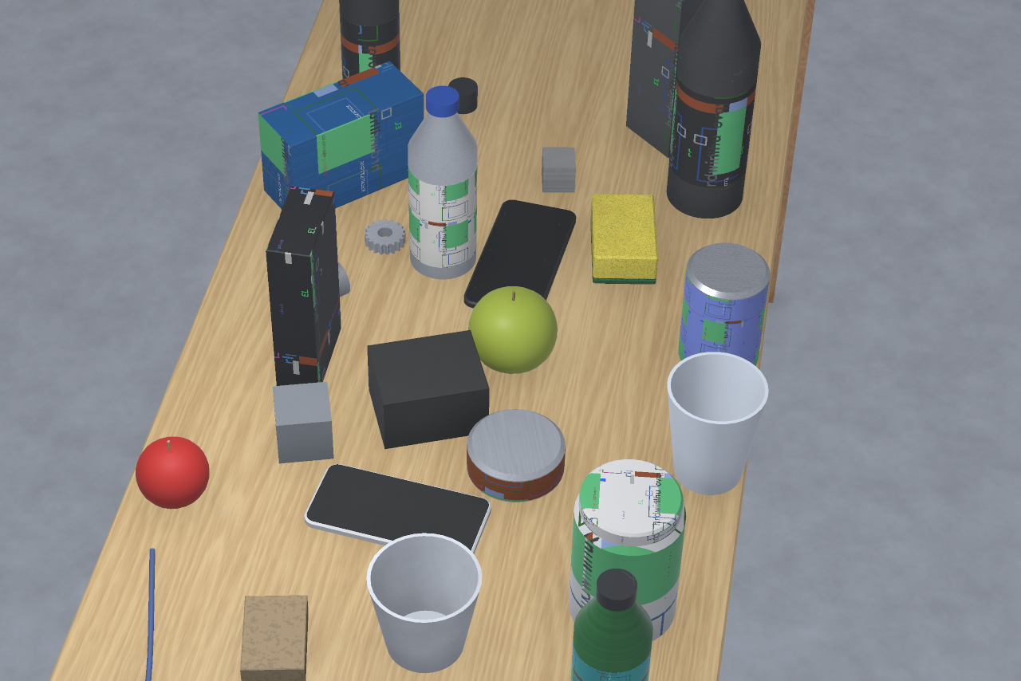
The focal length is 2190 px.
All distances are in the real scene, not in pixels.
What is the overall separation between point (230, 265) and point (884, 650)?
104.1cm

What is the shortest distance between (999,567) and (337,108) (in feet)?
3.796

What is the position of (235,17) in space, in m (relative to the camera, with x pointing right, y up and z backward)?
(-0.451, 0.530, -3.595)

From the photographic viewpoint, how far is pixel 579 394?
77.89 inches

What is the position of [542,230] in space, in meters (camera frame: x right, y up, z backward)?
(0.031, 0.107, -2.125)

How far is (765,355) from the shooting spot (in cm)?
305.1

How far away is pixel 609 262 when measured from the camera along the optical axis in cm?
206.4

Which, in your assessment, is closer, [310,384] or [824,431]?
[310,384]

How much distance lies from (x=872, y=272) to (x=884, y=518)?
47.5 cm

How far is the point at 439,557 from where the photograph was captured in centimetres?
175.9

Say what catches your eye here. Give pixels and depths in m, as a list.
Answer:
- cube (303, 422): 1.881 m
- bottle (443, 190): 2.007 m

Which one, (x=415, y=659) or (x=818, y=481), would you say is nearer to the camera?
(x=415, y=659)

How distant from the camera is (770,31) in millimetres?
2378

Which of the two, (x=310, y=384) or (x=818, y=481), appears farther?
(x=818, y=481)

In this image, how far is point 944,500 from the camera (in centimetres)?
286.4

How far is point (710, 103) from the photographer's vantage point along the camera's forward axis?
2.055 meters

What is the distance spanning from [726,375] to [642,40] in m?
0.434

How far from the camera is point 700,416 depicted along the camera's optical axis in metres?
1.912
